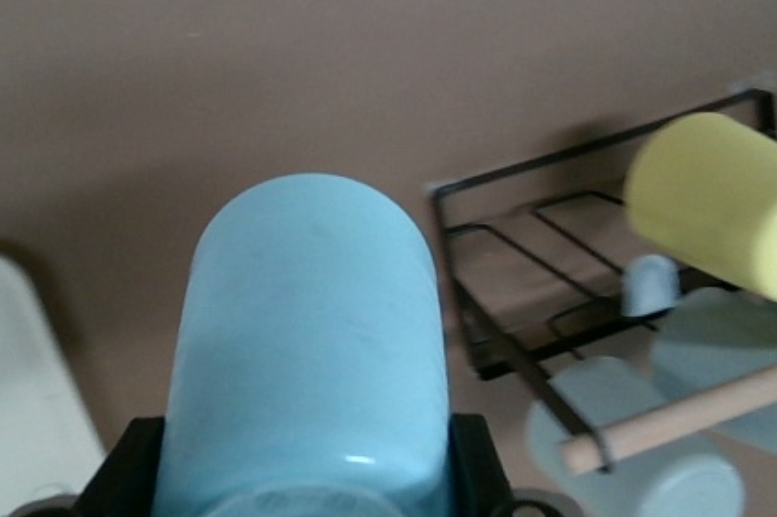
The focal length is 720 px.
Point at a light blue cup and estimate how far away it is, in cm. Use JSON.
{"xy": [304, 486], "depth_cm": 11.2}
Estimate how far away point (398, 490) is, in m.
0.116
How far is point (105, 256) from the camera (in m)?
0.395
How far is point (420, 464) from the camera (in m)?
0.120
